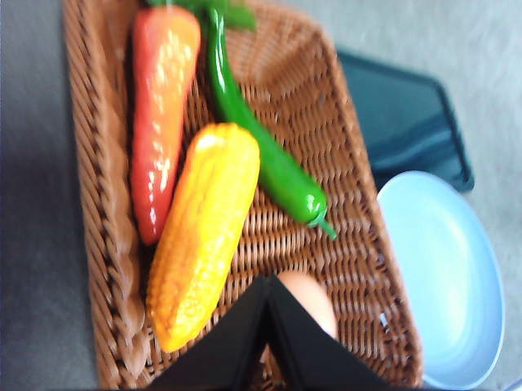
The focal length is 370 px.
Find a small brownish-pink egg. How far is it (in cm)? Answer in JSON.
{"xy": [310, 299], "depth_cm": 23.6}
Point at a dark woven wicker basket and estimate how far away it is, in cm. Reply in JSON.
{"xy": [107, 245], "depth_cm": 16.5}
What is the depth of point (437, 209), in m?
0.413
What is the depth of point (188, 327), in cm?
18.7
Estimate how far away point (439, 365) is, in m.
0.344
